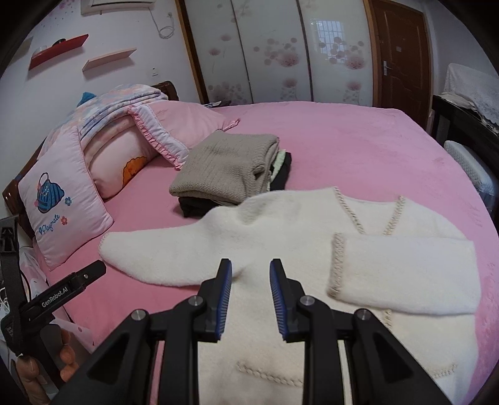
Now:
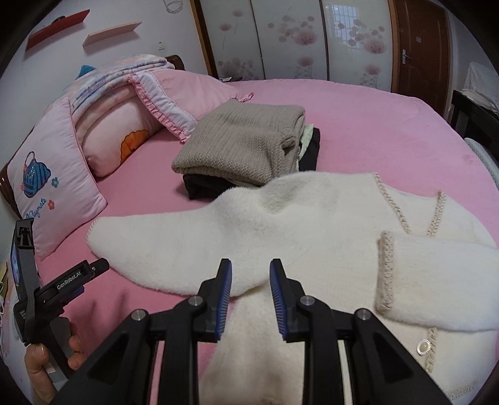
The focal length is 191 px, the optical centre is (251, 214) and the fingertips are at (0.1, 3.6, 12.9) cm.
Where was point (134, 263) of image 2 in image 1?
[140, 266]
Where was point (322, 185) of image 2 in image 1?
[286, 201]
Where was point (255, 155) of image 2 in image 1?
[234, 181]
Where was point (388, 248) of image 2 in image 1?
[339, 246]
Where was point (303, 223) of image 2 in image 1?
[269, 230]
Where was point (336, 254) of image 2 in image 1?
[294, 252]
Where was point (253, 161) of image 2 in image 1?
[232, 185]
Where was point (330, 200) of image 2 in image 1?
[292, 212]
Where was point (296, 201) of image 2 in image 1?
[264, 214]
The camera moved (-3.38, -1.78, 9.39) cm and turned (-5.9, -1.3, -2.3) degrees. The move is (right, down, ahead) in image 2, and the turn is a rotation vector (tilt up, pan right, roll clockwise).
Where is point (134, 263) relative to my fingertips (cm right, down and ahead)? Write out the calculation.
Same point in image 1: (140, 266)
Lens distortion: large, but it mostly cancels out here
With the camera's turn undone = (140, 266) rotated by (5.9, 1.3, 2.3) degrees = (146, 241)
Parallax in y = 241 - 263 = -22 px
Pixels from centre = 241 - 214 = 27 px
Depth = (focal length * move down - pixels from centre * move ahead) / parallax = (191 * (-1.78) - 27 * 9.39) / (-22) = (-339.98 - 253.53) / (-22) = -593.51 / (-22) = 27.0 cm
Right of the camera: about -19.6 cm
Down from the camera: about 8.3 cm
Offset = (right, down, depth) - fingertips = (-19.6, 8.3, 27.0) - (0.1, 3.6, 12.9) = (-19.7, 4.7, 14.1) cm
Would closing now pinch that exact spot? no
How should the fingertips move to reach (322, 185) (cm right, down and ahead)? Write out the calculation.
Same point in image 1: (286, 201)
Lens distortion: too large to triangulate
Estimated depth: about 31.2 cm
Right of the camera: about 12.3 cm
Down from the camera: about -5.0 cm
Offset = (right, down, depth) - fingertips = (12.3, -5.0, 31.2) - (0.1, 3.6, 12.9) = (12.2, -8.6, 18.3) cm
Would closing now pinch that exact spot? no
